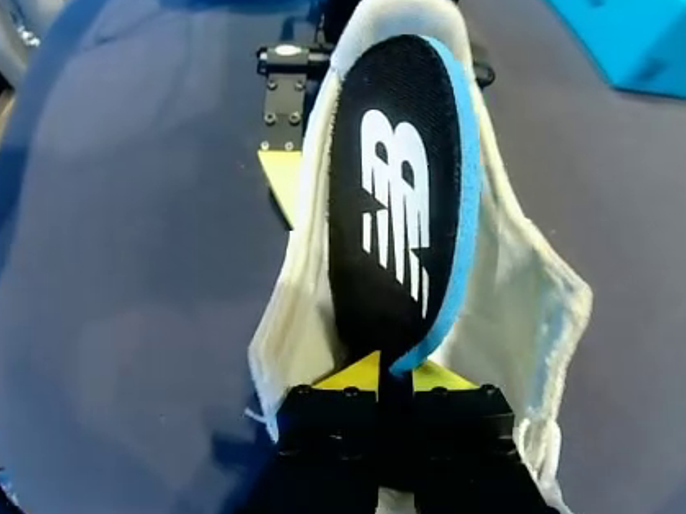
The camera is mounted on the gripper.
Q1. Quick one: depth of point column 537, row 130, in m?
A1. 0.222m.

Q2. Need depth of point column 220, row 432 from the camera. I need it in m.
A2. 0.161m.

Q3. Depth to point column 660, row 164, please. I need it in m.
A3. 0.226m.

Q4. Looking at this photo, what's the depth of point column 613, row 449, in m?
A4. 0.158m.

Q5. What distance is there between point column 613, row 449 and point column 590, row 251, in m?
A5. 0.150m.

